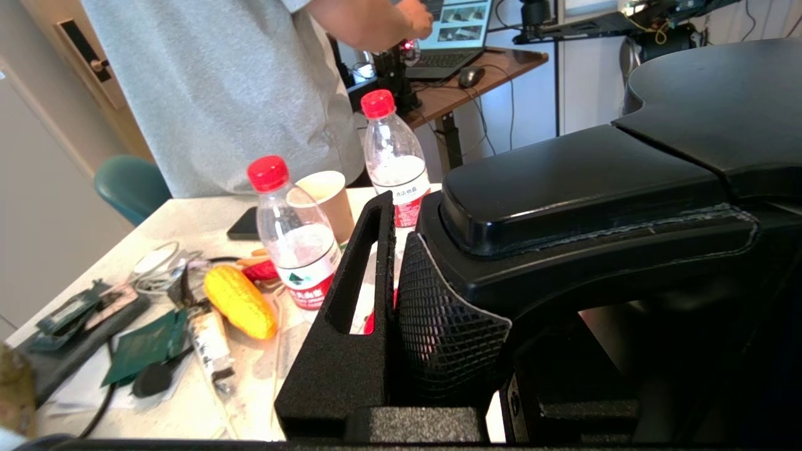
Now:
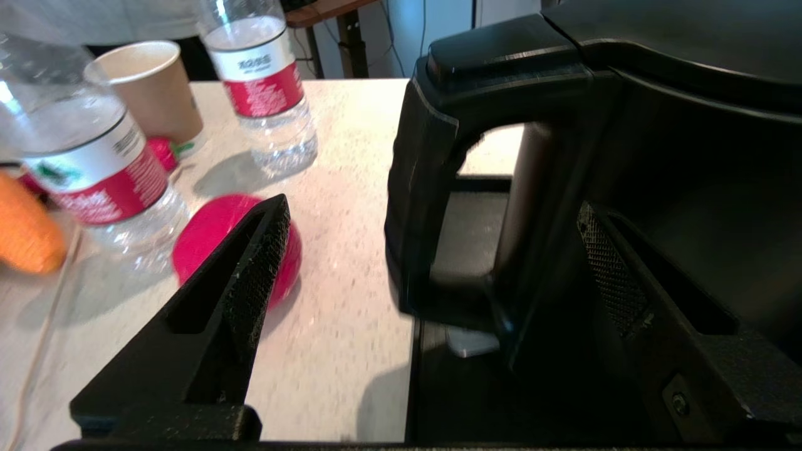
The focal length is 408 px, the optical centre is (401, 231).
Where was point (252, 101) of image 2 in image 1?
[402, 216]
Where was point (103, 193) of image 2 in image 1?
[319, 290]
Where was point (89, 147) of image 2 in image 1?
[317, 263]
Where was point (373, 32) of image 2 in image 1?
[464, 116]
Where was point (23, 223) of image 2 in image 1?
[254, 305]
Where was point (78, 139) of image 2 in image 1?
[312, 259]
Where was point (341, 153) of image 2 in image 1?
hidden
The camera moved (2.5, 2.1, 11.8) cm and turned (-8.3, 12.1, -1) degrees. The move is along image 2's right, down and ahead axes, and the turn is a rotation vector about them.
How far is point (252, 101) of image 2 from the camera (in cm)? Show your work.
In image 1: (402, 216)
Lens distortion: small
Without the rotation = (402, 216) rotated by (8.3, -12.1, 1) degrees = (315, 154)
Disparity in x = 315 − 252 = 63 px
Pixels from centre = 315 − 401 = -86 px
Depth = (focal length × move right − pixels from centre × move ahead) / disparity = (408 × 2.5 − (-86) × 11.8) / 63 = (1020 − (-1014.8)) / 63 = 2034.8 / 63 = 32.3 cm
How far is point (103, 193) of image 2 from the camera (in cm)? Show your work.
In image 1: (319, 290)
Lens distortion: small
Without the rotation = (319, 290) rotated by (8.3, -12.1, 1) degrees = (225, 230)
Disparity in x = 225 − 103 = 122 px
Pixels from centre = 225 − 401 = -176 px
Depth = (focal length × move right − pixels from centre × move ahead) / disparity = (408 × 2.5 − (-176) × 11.8) / 122 = (1020 − (-2076.8)) / 122 = 3096.8 / 122 = 25.4 cm
